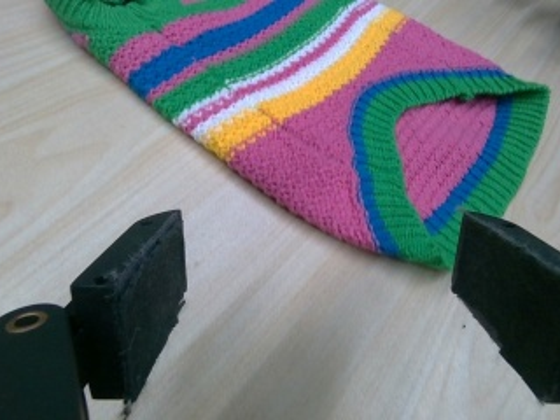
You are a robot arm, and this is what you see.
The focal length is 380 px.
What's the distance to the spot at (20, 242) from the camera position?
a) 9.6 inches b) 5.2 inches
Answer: b
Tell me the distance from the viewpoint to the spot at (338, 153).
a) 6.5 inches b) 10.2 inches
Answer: a
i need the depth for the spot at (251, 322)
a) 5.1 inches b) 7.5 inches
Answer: a
